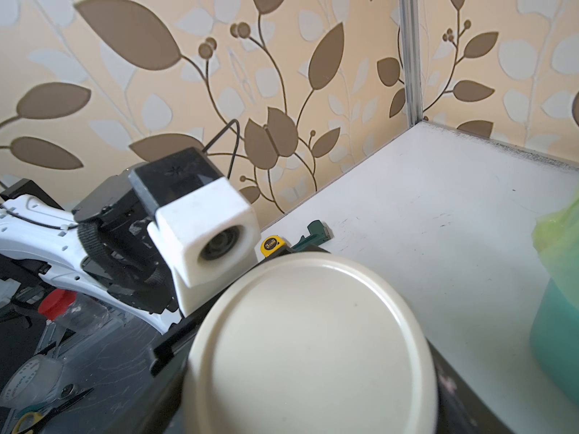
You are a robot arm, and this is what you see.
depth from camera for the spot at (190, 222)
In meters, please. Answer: 0.093
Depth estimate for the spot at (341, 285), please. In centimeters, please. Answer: 9.5
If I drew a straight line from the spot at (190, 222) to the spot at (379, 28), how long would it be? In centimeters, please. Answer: 75.5
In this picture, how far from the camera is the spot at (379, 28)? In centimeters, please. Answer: 61.9
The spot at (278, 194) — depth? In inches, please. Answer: 29.3
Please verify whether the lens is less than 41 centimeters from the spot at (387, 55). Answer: No.
